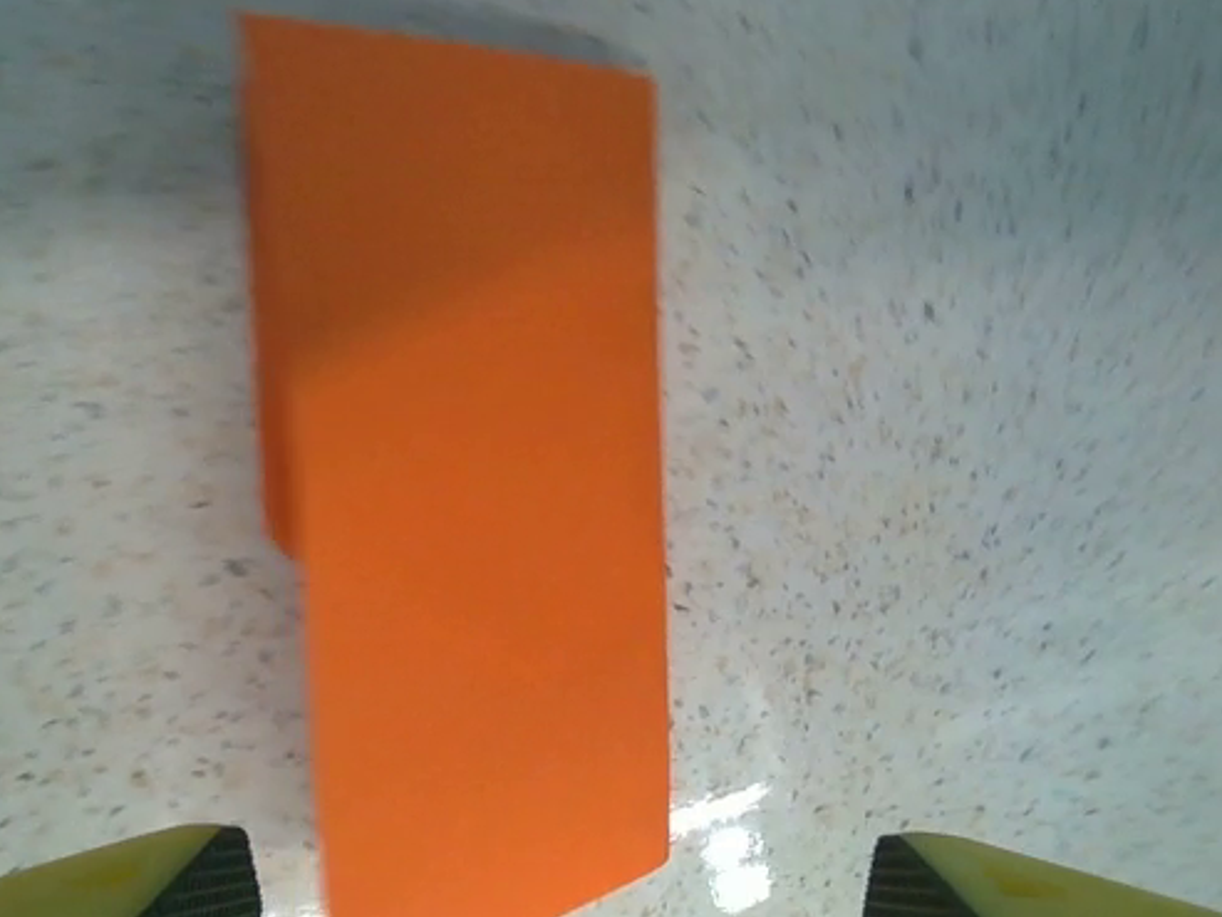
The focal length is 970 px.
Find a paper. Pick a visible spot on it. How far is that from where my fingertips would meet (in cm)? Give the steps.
Where the fingertips would meet: pixel (560, 873), depth ≈ 9.3 cm
Paper: pixel (462, 496), depth ≈ 19.4 cm
Forward = object depth - fingertip depth = 19.4 - 9.3 = 10.1 cm
Right of the fingertips ≈ -1.8 cm
Down from the fingertips ≈ -3.9 cm
Total distance = √(forward² + right² + down²) = √(10.1² + (-1.8)² + (-3.9)²) = 11.0 cm
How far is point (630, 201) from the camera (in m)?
0.214
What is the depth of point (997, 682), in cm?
27.8
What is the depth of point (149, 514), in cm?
21.1
